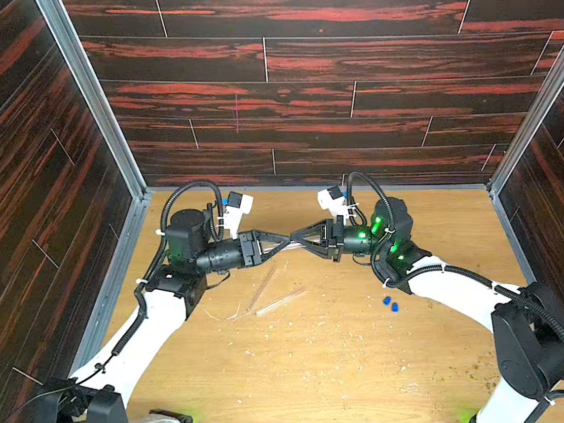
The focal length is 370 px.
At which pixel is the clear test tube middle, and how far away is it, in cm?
(270, 274), 101.0 cm
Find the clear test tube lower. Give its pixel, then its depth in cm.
(299, 293), 97.8 cm
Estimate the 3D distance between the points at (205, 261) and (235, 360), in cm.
33.6
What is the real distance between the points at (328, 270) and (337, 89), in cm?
47.8
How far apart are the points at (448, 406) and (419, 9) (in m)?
0.872
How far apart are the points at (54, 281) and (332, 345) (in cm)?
65.7
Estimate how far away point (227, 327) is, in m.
0.929
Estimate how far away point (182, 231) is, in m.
0.593
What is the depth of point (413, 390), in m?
0.828
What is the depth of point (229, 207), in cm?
69.7
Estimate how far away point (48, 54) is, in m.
0.823
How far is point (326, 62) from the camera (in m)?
0.897
